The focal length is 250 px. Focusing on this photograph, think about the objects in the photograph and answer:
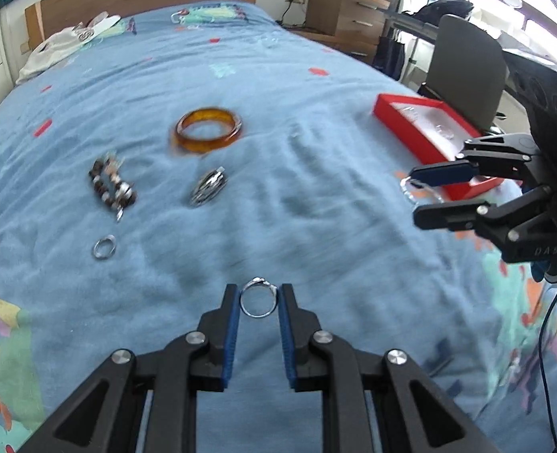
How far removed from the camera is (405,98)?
350 mm

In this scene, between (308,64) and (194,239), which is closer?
(194,239)

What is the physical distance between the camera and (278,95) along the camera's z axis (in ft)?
1.092

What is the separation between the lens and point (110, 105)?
10.93 inches

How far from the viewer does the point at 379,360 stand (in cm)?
7.1

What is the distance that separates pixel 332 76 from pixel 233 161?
0.359 metres

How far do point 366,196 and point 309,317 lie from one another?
0.157 metres

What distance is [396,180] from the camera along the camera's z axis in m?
0.252

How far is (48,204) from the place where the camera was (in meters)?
0.170

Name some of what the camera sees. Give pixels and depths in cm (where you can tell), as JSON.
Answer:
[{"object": "silver clip", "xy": [208, 189], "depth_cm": 20.6}, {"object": "beaded bracelet", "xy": [113, 185]}, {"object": "small silver ring", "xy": [259, 302]}, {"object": "plain silver ring", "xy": [104, 246]}, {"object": "amber bangle", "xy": [208, 128]}, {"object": "red jewelry box", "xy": [426, 134]}]

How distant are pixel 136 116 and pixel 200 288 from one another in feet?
0.827

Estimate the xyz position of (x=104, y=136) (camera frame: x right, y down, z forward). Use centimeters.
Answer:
(-21.1, -11.2, 23.2)

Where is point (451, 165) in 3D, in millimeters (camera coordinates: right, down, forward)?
(134, -46, 150)

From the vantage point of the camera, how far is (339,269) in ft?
0.588

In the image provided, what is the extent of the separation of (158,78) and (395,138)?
41.3 centimetres

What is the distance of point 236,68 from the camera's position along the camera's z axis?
0.405m

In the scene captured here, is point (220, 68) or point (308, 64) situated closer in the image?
point (220, 68)

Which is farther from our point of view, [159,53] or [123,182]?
[159,53]
